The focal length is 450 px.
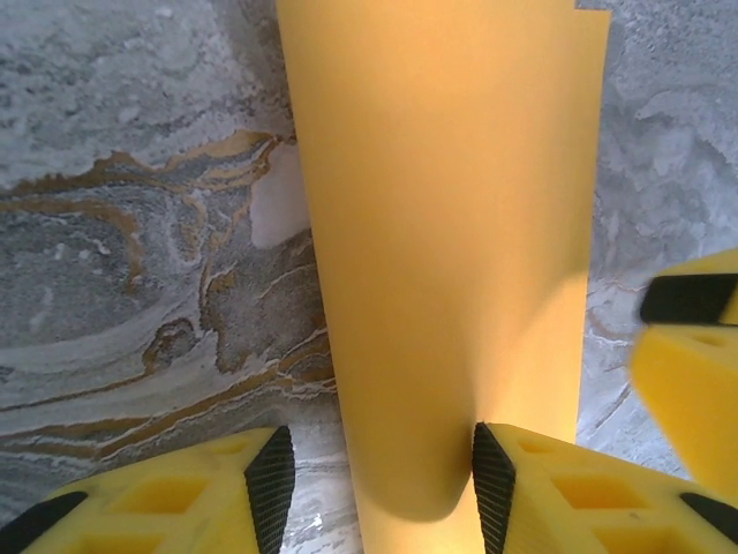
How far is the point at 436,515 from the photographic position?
0.106m

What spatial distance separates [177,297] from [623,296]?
0.465 ft

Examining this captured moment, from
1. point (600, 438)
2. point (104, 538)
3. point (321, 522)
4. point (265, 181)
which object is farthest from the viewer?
point (600, 438)

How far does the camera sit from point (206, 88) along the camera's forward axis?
0.070 metres

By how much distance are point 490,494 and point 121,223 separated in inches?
3.03

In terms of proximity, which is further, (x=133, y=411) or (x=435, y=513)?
(x=435, y=513)

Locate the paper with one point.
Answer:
[450,230]

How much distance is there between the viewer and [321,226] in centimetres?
8.3

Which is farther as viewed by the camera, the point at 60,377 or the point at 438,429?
the point at 438,429

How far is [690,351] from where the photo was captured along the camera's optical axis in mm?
93

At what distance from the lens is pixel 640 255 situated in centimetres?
15.4

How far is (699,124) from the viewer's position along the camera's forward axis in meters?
0.154

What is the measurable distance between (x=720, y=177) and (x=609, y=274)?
0.241 ft

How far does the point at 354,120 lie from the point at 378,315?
0.117 ft

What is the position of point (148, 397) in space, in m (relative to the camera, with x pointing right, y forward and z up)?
(-0.038, 0.076, -0.020)

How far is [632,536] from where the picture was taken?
5.6cm

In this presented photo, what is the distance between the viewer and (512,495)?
0.069 m

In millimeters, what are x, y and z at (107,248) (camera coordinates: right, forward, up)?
(-40, 68, 4)
